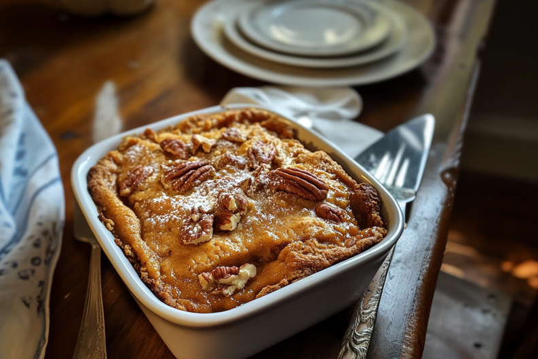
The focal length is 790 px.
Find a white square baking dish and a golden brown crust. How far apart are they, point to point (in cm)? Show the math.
White square baking dish: at (260, 312), depth ≈ 49.4 cm
Golden brown crust: at (232, 208), depth ≈ 55.5 cm
Gap in the image plane ≈ 6.9 cm
Depth gap = 55.5 − 49.4 = 6.1 cm
Distance = √(gap in the image plane² + depth gap²) = √(6.9² + 6.1²) = 9.2 cm
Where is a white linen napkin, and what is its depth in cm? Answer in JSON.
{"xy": [313, 111], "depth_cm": 74.3}
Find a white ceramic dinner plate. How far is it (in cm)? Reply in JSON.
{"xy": [303, 74], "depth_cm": 81.1}
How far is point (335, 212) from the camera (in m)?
0.555
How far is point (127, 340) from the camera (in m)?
0.550
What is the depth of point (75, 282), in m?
0.592
